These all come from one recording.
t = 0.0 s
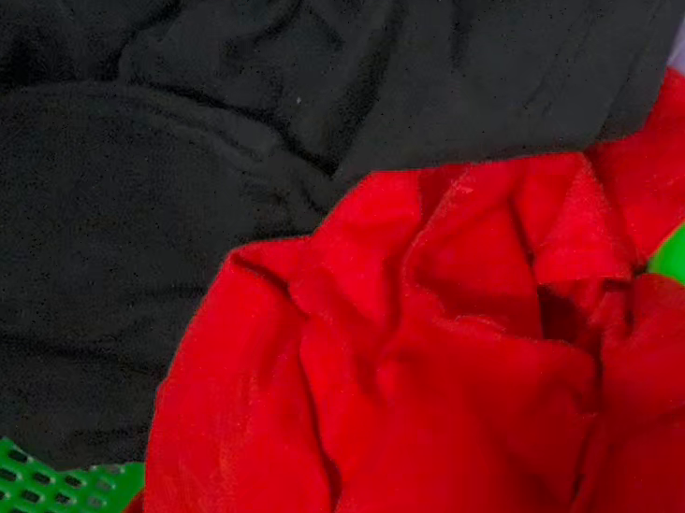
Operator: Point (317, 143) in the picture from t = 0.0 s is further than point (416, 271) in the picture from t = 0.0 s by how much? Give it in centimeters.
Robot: 3.7 centimeters
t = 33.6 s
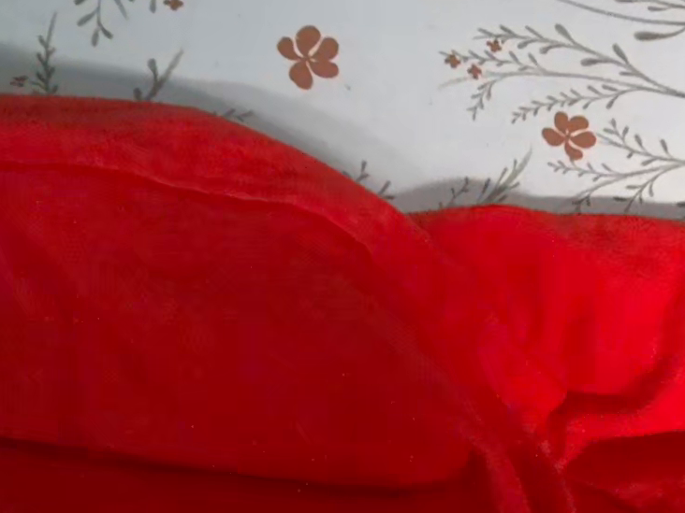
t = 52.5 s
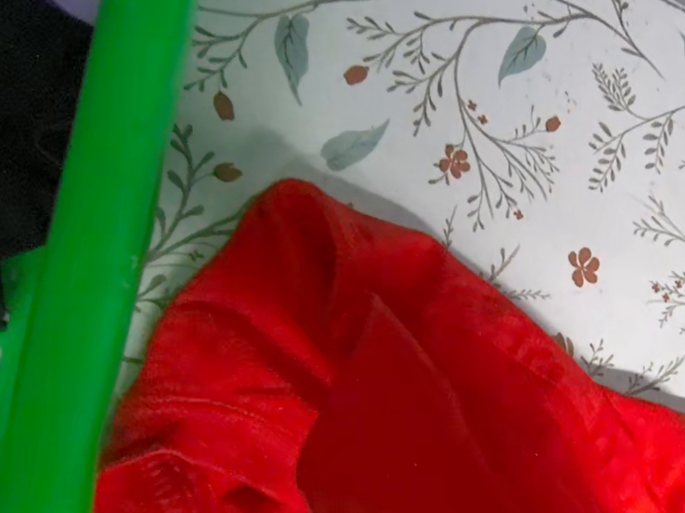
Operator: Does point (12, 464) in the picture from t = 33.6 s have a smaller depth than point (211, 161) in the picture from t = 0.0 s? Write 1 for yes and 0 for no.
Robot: 1
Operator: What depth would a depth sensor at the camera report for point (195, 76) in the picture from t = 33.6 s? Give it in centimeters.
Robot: 19.5 centimeters
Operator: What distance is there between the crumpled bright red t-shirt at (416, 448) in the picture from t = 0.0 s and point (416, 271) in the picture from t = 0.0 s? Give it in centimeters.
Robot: 5.3 centimeters
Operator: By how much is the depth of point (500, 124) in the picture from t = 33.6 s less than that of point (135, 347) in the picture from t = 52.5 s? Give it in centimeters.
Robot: 5.7 centimeters
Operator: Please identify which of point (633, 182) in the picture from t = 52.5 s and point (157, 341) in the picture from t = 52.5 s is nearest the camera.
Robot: Point (157, 341) in the picture from t = 52.5 s
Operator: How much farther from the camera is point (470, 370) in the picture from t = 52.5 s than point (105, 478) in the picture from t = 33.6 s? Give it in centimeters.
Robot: 7.9 centimeters
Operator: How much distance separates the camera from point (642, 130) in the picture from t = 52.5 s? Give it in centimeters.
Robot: 29.3 centimeters
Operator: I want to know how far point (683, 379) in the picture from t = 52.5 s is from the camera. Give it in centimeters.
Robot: 26.2 centimeters
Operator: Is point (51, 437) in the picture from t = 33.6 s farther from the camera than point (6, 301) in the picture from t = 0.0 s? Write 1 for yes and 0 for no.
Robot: 0
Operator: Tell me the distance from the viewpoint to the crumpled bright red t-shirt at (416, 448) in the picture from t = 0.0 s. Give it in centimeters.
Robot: 20.0 centimeters
